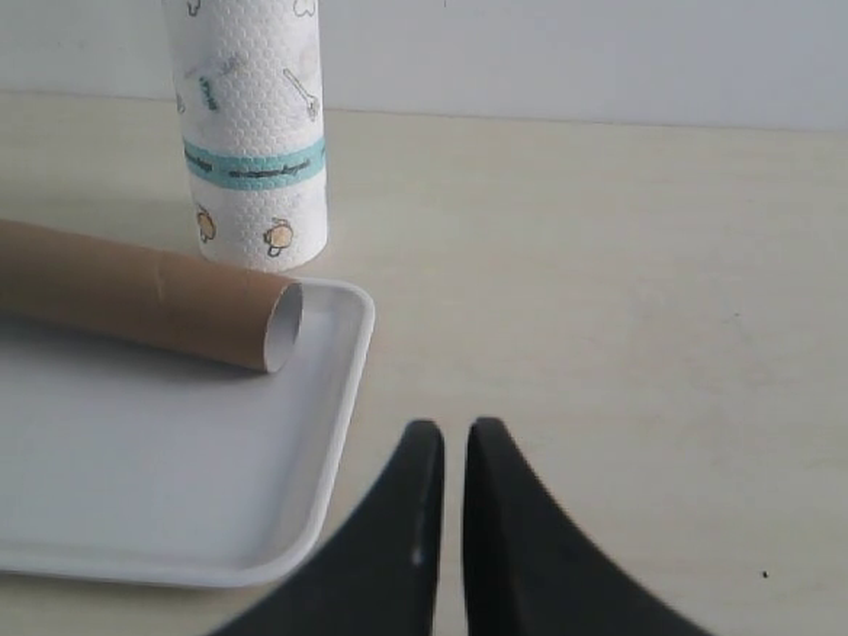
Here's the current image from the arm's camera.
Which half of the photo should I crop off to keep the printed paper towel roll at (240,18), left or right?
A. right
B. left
A
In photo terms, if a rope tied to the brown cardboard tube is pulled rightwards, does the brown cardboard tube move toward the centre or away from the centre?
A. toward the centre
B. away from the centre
A
